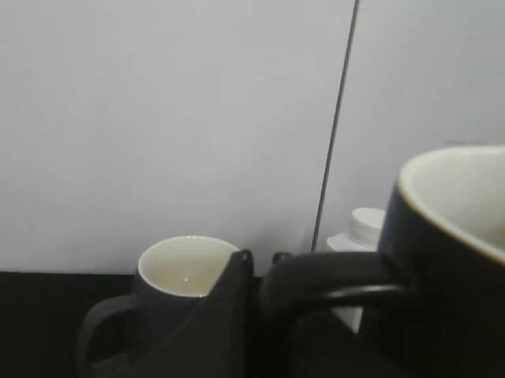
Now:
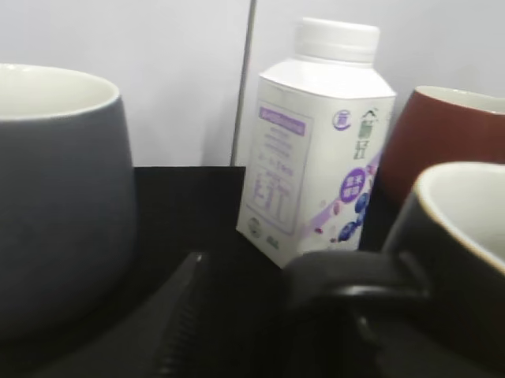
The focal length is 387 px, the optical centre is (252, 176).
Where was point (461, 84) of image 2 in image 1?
out of view
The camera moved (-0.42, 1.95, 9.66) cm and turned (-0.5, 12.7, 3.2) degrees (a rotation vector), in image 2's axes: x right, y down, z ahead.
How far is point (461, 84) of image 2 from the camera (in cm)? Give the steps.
Same point in image 1: out of view, so can't triangulate
Depth by eye: about 33.3 cm
